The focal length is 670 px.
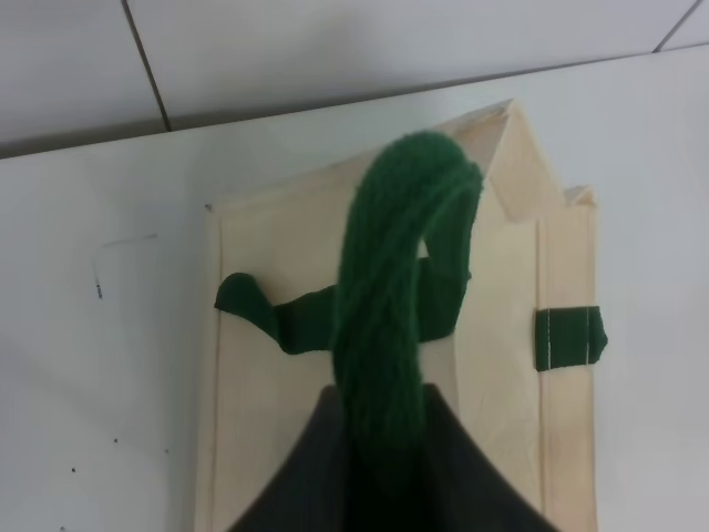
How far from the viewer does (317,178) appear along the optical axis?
1.567 ft

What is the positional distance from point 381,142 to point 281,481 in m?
0.46

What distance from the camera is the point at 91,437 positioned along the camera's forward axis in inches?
17.80

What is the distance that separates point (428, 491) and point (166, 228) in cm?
43.0

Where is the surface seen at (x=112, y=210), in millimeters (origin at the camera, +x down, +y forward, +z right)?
(-44, 489, -179)

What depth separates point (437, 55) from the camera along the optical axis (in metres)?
0.51

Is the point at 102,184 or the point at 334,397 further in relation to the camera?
the point at 102,184

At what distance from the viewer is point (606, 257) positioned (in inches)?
20.49

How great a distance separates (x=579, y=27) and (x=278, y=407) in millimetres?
358

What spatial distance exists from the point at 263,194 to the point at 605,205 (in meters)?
0.27

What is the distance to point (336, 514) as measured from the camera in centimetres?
8.2

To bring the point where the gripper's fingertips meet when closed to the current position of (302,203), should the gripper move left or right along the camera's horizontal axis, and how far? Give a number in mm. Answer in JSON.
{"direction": "left", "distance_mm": 43}

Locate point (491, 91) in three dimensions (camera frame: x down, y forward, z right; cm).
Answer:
(-14.4, 54.5, 10.6)

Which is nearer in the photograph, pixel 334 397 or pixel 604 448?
pixel 334 397

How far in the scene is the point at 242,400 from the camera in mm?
463

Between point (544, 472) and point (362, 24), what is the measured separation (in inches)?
12.87

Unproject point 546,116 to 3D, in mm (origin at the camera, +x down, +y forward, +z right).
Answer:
(-124, 545, 150)

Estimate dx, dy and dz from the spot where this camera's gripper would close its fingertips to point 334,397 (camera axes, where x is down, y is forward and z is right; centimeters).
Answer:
(-0.9, -1.2, -0.8)

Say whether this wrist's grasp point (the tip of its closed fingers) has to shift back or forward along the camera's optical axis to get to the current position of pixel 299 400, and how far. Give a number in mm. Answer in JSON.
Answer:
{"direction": "forward", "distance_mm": 330}

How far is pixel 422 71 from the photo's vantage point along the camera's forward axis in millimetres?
529

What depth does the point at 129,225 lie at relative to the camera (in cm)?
48.7

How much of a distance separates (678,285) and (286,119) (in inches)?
12.93

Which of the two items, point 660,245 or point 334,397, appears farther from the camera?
point 660,245

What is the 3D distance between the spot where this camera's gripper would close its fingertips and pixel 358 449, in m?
0.03

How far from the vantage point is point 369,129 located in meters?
0.53
